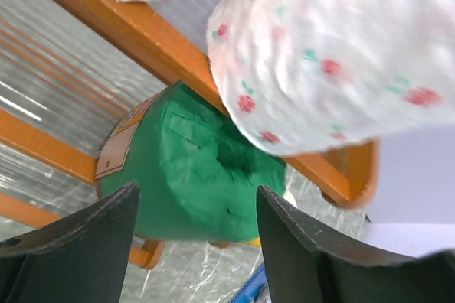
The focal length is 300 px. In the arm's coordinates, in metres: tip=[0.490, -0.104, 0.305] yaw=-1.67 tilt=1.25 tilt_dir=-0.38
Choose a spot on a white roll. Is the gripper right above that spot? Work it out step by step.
White roll: pixel (325, 53)
Where the gripper would land: (173, 195)
Offset right in the image ≈ 0.005 m
Offset up in the image ≈ 0.046 m
Image right, in the arm's axes = (cos(yaw), sin(yaw)) = (cos(-1.67), sin(-1.67)) = (-0.099, -0.995)
Image up, in the arm's axes = (-sin(yaw), cos(yaw)) = (0.995, -0.099)
Move = offset right × image right + offset up × image up = 0.005 × (-0.099, -0.995) + 0.046 × (0.995, -0.099) = (0.045, -0.010) m
Goal = tip + move = (0.490, -0.104) + (0.045, -0.010) = (0.535, -0.114) m
Length of the move = √(0.045² + (-0.010)²) = 0.046 m
Lined up (within 0.02 m)? 0.046 ≥ 0.02, so no
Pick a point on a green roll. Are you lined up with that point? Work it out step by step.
Green roll: pixel (194, 162)
Where the gripper would land: (173, 195)
Offset right in the image ≈ 0.009 m
Offset up in the image ≈ 0.019 m
Image right, in the arm's axes = (cos(yaw), sin(yaw)) = (cos(-1.67), sin(-1.67)) = (-0.099, -0.995)
Image up, in the arm's axes = (-sin(yaw), cos(yaw)) = (0.995, -0.099)
Move = offset right × image right + offset up × image up = 0.009 × (-0.099, -0.995) + 0.019 × (0.995, -0.099) = (0.018, -0.011) m
Goal = tip + move = (0.490, -0.104) + (0.018, -0.011) = (0.508, -0.115) m
Length of the move = √(0.018² + (-0.011)²) = 0.021 m
Lined up (within 0.02 m)? 0.021 ≥ 0.02, so no
